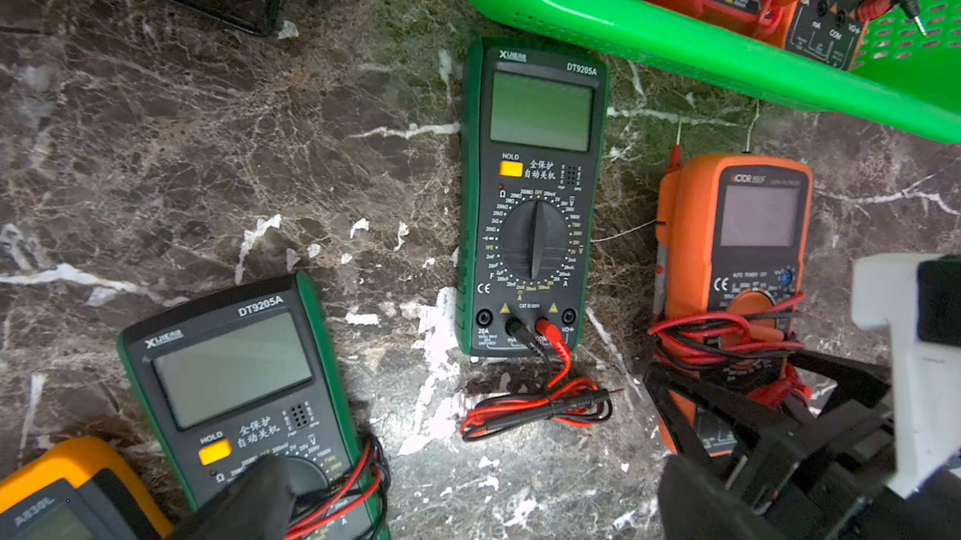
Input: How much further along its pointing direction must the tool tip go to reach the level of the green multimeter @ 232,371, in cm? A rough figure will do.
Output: 8 cm.
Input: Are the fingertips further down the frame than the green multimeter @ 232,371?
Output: Yes.
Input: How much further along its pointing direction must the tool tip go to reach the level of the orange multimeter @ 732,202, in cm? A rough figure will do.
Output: 15 cm.
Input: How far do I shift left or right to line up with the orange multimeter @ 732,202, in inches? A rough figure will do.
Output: 6 in to the right.
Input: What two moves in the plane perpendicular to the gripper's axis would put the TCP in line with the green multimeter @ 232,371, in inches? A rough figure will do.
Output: 5 in to the left / 2 in down.
